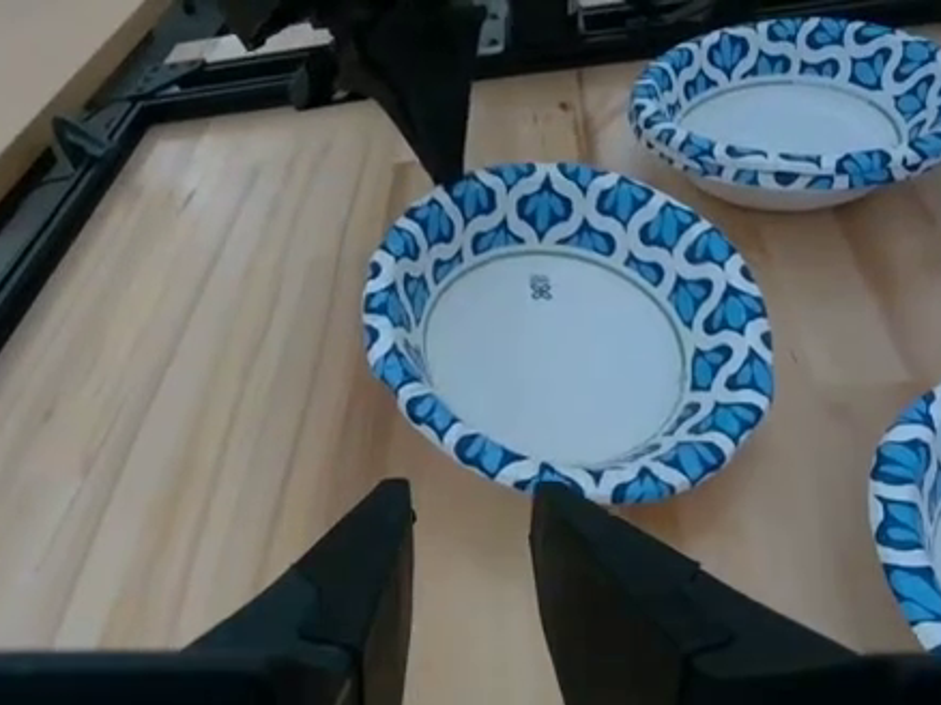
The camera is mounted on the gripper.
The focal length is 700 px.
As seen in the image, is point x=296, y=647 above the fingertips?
no
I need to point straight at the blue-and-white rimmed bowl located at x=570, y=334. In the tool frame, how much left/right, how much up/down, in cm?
5.9 right, 3.3 down
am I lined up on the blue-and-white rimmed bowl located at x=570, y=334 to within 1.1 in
no
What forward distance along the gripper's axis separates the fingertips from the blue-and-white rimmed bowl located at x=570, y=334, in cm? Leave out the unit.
23.0
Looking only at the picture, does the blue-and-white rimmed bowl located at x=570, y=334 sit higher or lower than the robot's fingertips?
higher
